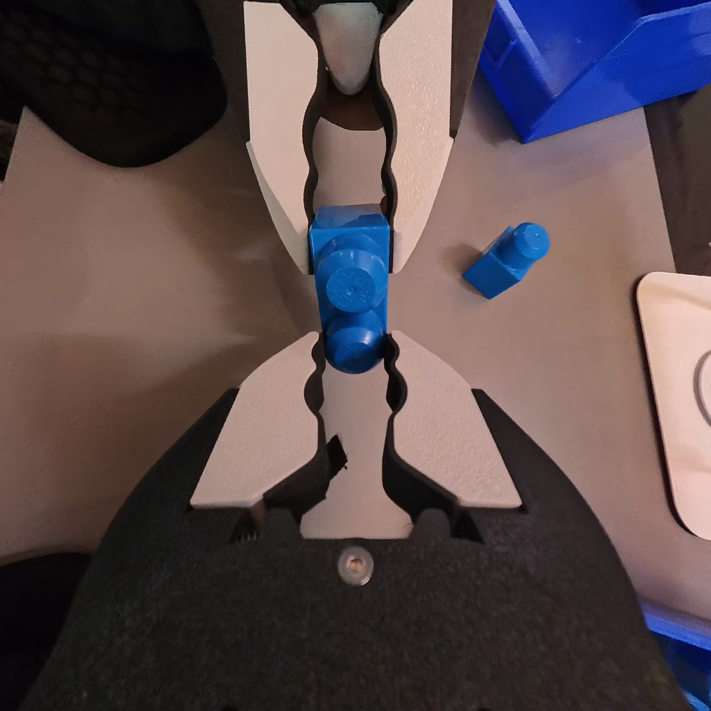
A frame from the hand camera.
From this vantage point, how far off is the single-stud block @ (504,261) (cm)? 21.4cm
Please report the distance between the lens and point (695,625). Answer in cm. 17.2cm
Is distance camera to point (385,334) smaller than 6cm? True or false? false
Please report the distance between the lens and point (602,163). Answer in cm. 29.8cm
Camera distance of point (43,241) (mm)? 203mm
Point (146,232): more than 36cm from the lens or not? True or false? false
